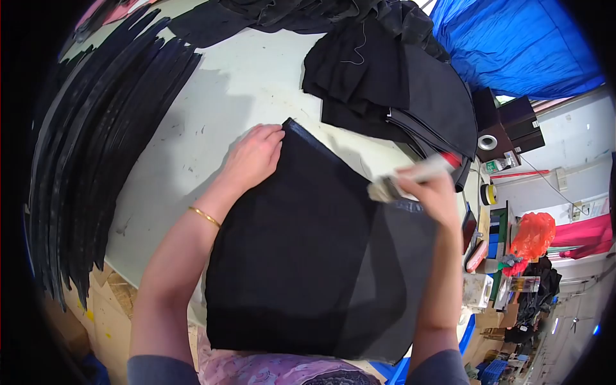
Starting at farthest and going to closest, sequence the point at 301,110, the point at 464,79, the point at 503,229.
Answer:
the point at 464,79, the point at 503,229, the point at 301,110

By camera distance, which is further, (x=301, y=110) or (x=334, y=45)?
(x=334, y=45)

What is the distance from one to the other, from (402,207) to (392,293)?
0.668 ft

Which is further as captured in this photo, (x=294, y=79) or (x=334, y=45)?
(x=334, y=45)

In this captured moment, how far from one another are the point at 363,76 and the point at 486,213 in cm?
77.5

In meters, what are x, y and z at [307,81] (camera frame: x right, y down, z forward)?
(-0.041, -0.274, 0.412)

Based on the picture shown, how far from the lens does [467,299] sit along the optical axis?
0.46m

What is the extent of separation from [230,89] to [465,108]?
2.152 ft

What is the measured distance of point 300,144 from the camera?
1.260 ft

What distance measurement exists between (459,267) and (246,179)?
0.38m

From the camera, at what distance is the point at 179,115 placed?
293 mm

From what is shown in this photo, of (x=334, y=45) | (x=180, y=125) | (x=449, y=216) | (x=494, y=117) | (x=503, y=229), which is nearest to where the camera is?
(x=449, y=216)

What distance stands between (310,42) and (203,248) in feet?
1.94

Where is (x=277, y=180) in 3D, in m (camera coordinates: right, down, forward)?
(-0.085, -0.029, 0.347)

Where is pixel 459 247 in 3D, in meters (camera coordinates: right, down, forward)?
(0.216, 0.081, 0.253)

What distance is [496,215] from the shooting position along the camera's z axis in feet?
2.19

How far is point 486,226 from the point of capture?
64.6 cm

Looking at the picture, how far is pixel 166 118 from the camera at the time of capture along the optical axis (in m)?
0.28

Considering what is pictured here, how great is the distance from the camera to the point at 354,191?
0.41 m

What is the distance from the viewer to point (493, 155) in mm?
669

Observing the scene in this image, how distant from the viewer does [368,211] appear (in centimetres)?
41.1

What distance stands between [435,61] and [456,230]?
66.6 cm

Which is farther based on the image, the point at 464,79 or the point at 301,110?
the point at 464,79
